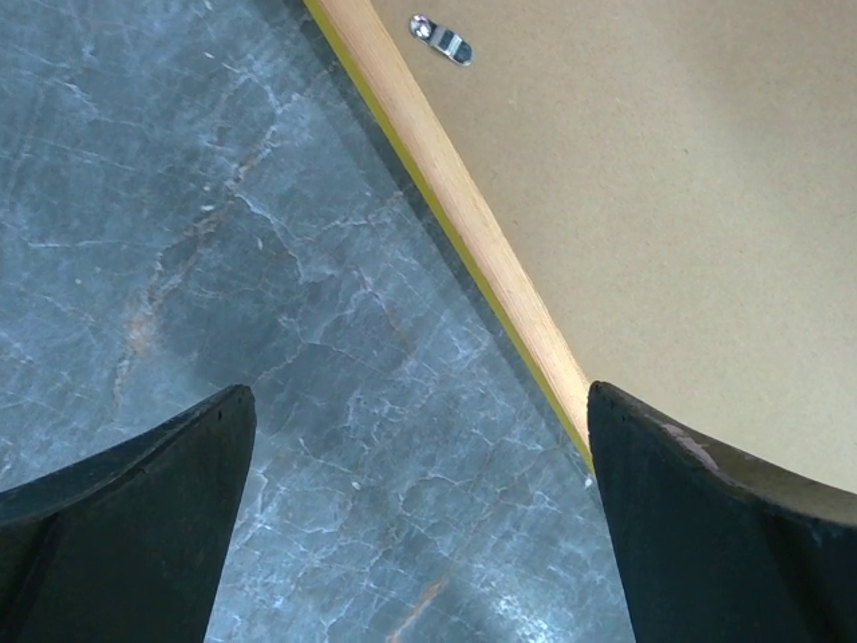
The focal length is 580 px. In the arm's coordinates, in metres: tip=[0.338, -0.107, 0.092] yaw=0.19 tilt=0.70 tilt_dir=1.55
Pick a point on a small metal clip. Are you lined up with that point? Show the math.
Small metal clip: at (438, 36)
Going straight down, the gripper lands at: (383, 330)
Offset right in the image ≈ 0.019 m
Offset up in the image ≈ 0.105 m
Image right, in the arm's axes = (cos(yaw), sin(yaw)) = (cos(0.19), sin(0.19)) = (0.982, 0.189)
Image up, in the arm's axes = (-sin(yaw), cos(yaw)) = (-0.189, 0.982)
Move = offset right × image right + offset up × image up = 0.019 × (0.982, 0.189) + 0.105 × (-0.189, 0.982) = (-0.001, 0.107) m
Goal = tip + move = (0.338, -0.107) + (-0.001, 0.107) = (0.337, 0.000) m
Distance to move = √((-0.001)² + 0.107²) = 0.107 m
Lined up (within 0.02 m)? 0.107 ≥ 0.02, so no
